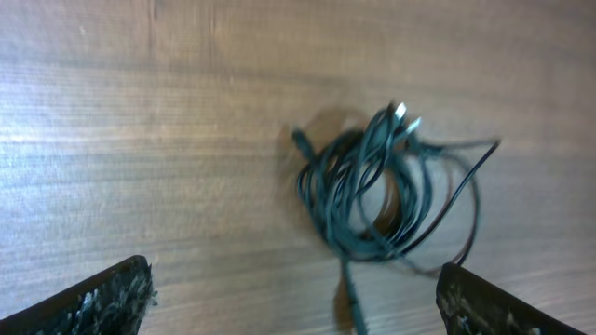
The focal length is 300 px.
Going 10 cm along the direction the fingers point: short of the dark plug located at column 298, row 140 still? (yes/no)
Yes.
